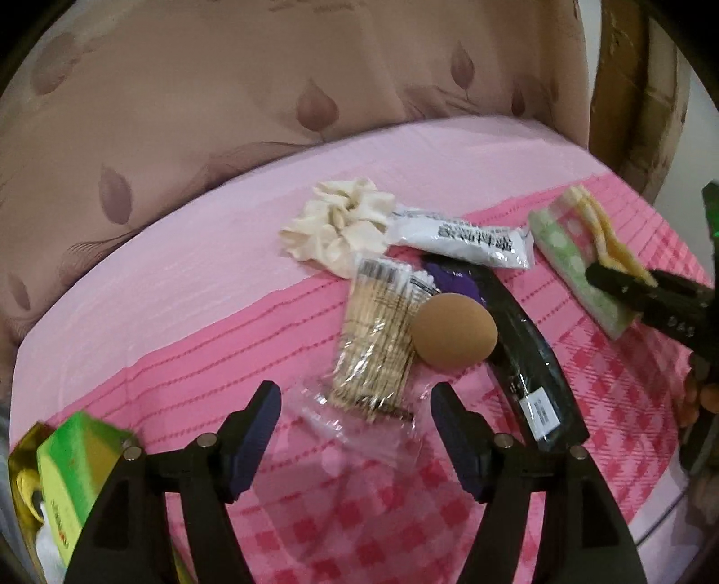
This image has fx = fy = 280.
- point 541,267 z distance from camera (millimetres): 184
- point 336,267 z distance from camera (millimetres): 191
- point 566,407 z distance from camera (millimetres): 114
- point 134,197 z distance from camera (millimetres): 252
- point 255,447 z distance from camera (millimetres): 81
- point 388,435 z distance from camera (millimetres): 134
